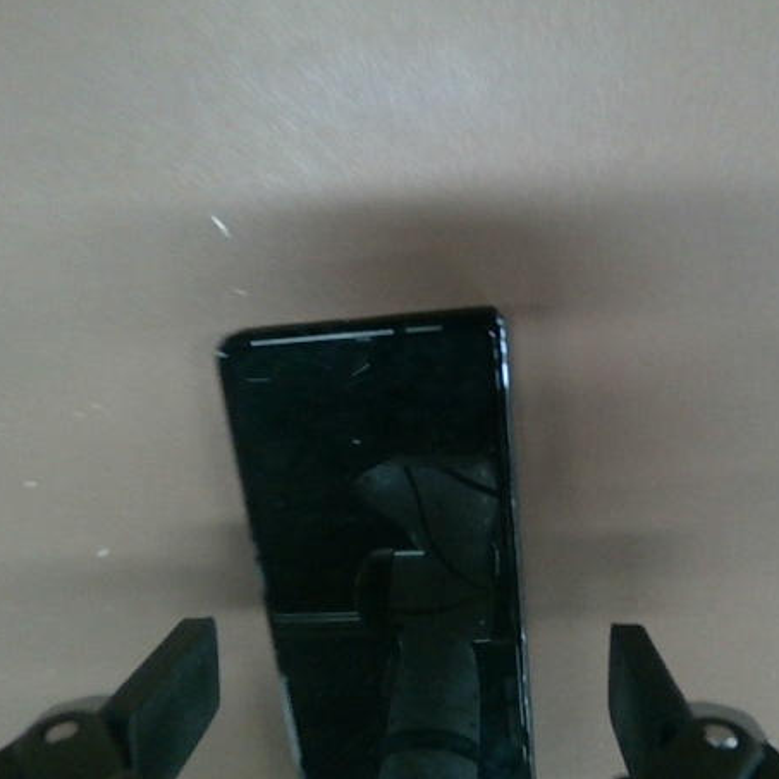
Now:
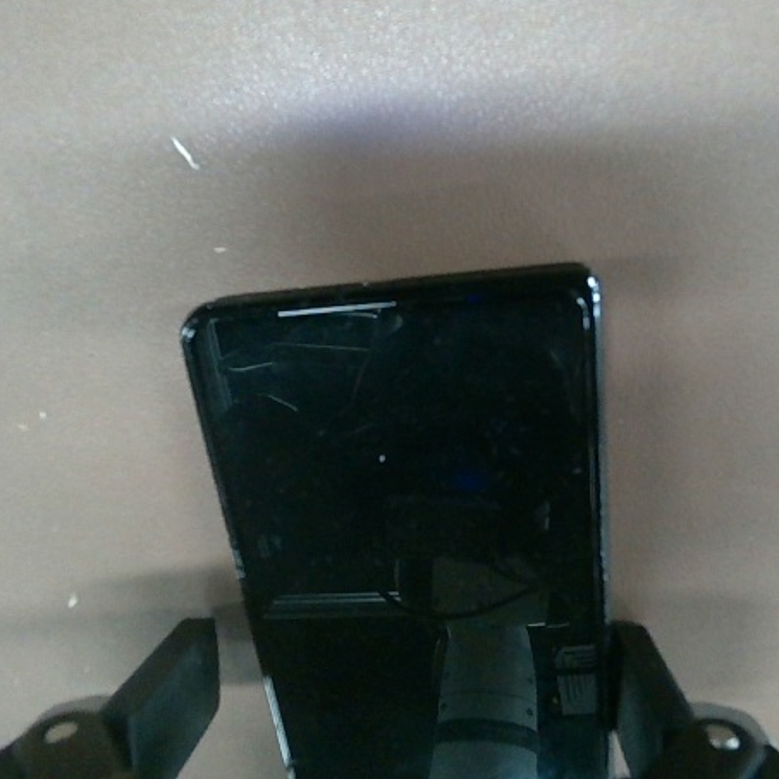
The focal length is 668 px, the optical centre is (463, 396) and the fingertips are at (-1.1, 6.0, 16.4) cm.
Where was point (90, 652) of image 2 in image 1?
[112, 596]
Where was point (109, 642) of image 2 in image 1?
[130, 586]
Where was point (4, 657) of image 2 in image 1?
[40, 599]
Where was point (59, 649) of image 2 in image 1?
[86, 593]
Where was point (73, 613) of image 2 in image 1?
[103, 561]
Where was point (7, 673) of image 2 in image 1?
[41, 613]
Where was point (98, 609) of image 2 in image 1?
[125, 558]
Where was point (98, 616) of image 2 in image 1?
[124, 564]
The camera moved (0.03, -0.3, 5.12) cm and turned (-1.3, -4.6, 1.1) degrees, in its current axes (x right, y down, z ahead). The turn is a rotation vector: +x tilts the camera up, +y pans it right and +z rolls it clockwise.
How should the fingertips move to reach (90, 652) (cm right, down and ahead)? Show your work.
Same point in image 1: (112, 596)
Lens distortion: small
Without the rotation = (112, 596) rotated by (1.3, 4.6, -1.1) degrees = (183, 578)
Disparity in x = 183 - 90 = 93 px
Pixels from centre = 183 - 463 = -280 px
Depth = (focal length · move right - pixels from centre · move ahead) / disparity = (668 · 0.03 - (-280) · 5.12) / 93 = (20.04 - (-1433.6)) / 93 = 1453.64 / 93 = 15.6 cm
Right of the camera ≈ -8.8 cm
Down from the camera ≈ 6.1 cm
Offset = (right, down, depth) - fingertips = (-8.8, 6.1, 15.6) - (-1.1, 6.0, 16.4) = (-7.7, 0.1, -0.8) cm
Would the fingertips close on that exact spot? no
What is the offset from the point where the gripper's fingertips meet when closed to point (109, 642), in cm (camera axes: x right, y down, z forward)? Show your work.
Same point in image 1: (130, 586)
Lens distortion: small
Without the rotation = (130, 586) rotated by (1.3, 4.6, -1.1) degrees = (200, 569)
Disparity in x = 200 - 109 = 91 px
Pixels from centre = 200 - 463 = -263 px
Depth = (focal length · move right - pixels from centre · move ahead) / disparity = (668 · 0.03 - (-263) · 5.12) / 91 = (20.04 - (-1346.56)) / 91 = 1366.6 / 91 = 15.0 cm
Right of the camera = (x - centre x) · depth / focal length = (109 - 463) · 15.0 / 668 = -7.9 cm
Down from the camera = (y - centre y) · depth / focal length = (642 - 396) · 15.0 / 668 = 5.5 cm
Offset = (right, down, depth) - fingertips = (-7.9, 5.5, 15.0) - (-1.1, 6.0, 16.4) = (-6.8, -0.5, -1.4) cm
Would the fingertips close on that exact spot? no
